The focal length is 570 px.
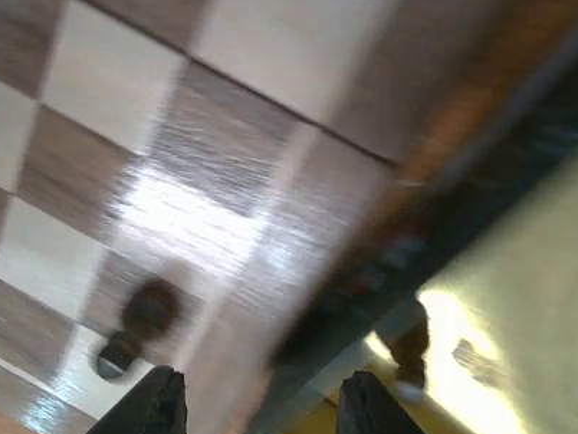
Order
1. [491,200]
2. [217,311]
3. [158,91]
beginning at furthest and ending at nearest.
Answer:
[217,311]
[158,91]
[491,200]

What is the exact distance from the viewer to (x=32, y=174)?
147 mm

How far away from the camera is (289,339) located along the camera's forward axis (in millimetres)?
156

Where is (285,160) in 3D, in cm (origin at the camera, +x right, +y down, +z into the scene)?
(-0.1, -1.3, 13.3)

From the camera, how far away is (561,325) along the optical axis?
163 millimetres

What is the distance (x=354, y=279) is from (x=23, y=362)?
111mm

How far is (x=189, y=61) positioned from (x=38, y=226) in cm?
6.7

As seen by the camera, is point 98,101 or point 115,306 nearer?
point 98,101

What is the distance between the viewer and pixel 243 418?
170 mm

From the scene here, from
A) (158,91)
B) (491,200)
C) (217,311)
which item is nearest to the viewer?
(491,200)

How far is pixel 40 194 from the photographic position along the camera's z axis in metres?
0.149

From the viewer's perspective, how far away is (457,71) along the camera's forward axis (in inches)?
4.70

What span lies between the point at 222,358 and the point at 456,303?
6.9 centimetres

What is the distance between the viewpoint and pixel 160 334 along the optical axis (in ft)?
0.524

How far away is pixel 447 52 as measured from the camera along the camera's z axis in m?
0.118

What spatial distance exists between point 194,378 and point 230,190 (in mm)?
63

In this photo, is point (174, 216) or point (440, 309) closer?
point (174, 216)

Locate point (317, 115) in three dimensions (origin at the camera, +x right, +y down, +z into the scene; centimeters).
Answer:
(0.6, -2.3, 12.8)

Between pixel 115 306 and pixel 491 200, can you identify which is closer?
pixel 491 200

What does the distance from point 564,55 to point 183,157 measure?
0.303 feet

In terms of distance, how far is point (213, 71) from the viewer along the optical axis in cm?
12.7

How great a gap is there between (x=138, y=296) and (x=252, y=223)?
0.042 meters

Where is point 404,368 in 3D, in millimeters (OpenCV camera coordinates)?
(30, 40, 151)
